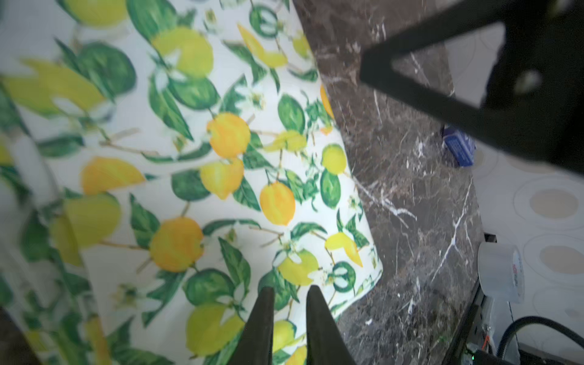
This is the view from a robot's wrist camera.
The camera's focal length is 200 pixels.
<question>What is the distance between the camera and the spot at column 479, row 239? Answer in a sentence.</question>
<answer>The spot at column 479, row 239 sits about 41.2 cm away.</answer>
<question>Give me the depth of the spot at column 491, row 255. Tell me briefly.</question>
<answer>38.2 cm, roughly.</answer>
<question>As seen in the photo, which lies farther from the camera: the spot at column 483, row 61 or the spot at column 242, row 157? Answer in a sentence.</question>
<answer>I'd go with the spot at column 483, row 61.</answer>
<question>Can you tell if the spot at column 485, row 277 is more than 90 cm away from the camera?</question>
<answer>no</answer>
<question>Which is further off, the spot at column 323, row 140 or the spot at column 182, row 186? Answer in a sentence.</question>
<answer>The spot at column 323, row 140 sits farther back.</answer>
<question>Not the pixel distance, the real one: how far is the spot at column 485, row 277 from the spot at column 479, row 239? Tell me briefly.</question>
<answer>Roughly 7.0 cm.</answer>
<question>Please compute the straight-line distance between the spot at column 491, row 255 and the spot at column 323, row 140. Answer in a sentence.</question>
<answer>My estimate is 45.8 cm.</answer>
